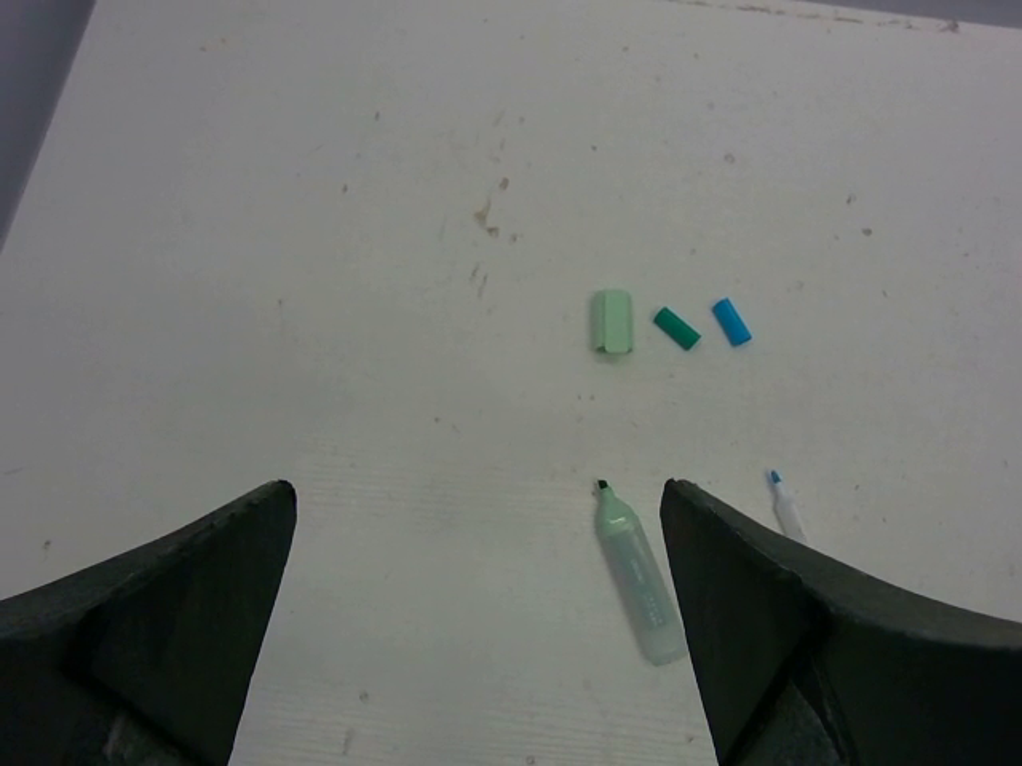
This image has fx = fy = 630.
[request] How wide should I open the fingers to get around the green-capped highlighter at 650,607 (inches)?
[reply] I'd estimate 0.9in.
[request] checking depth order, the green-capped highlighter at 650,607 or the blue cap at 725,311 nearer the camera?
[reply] The green-capped highlighter is in front.
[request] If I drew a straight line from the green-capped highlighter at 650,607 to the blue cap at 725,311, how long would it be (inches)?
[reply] Approximately 7.4in.
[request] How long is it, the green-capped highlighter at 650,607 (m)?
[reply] Maybe 0.103m.
